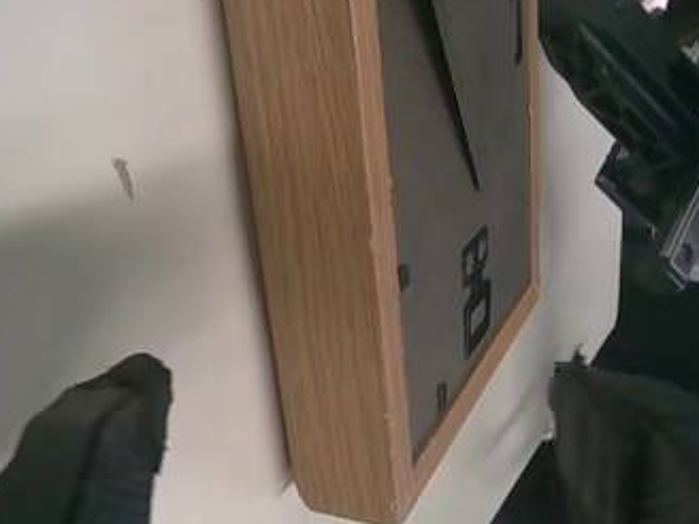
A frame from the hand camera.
Q: Say whether point (205, 67) is located less than 0.3 m from the camera that shot this. True or false?
A: True.
Q: I'm wondering how far point (37, 124) is from point (646, 437). Tell me briefly.
A: About 0.083 m.
Q: Has point (229, 314) got more than 0.11 m of space between it and the camera? True or false?
A: True.
Q: What depth does the camera see point (37, 124) at? Tell me briefly.
A: Maybe 0.110 m.
